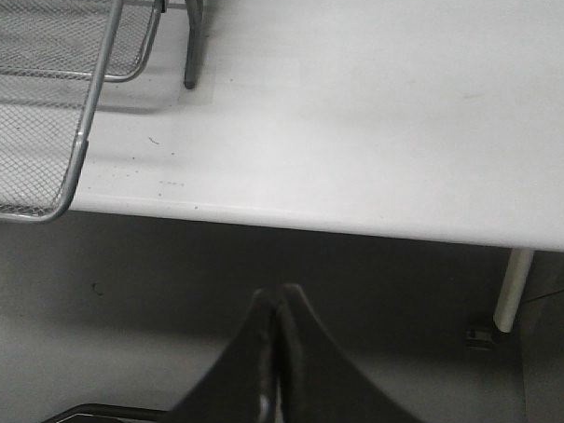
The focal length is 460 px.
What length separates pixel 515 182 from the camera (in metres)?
0.367

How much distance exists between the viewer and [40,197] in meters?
0.370

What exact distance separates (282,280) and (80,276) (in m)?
0.478

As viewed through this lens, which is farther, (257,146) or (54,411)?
(54,411)

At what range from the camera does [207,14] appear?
1.396ft

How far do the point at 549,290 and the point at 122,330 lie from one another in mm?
850

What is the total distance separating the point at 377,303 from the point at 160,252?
513mm

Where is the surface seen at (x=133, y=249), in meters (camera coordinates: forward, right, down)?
(1.096, -0.354, 0.090)

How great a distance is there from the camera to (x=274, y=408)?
0.067 meters

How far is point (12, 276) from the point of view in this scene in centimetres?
109.6

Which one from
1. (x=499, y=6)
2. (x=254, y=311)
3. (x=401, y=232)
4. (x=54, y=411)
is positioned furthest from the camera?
(x=54, y=411)

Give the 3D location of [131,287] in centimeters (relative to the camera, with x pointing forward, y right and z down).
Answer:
(107.0, -34.9, 17.6)

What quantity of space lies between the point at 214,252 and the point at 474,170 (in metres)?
0.791

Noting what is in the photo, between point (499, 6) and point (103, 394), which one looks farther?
point (103, 394)

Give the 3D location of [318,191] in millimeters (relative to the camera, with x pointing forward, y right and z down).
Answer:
(367, 29, -16)

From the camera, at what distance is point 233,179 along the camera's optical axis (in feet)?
1.218

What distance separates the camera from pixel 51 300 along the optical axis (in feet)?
3.517

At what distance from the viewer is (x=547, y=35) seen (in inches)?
16.20

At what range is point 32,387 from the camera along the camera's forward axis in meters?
1.013

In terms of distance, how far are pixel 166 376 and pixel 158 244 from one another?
0.973 feet

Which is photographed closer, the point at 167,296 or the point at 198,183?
the point at 198,183

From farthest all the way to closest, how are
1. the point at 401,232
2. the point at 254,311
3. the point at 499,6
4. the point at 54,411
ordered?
the point at 54,411, the point at 499,6, the point at 401,232, the point at 254,311

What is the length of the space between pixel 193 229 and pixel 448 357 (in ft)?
2.070
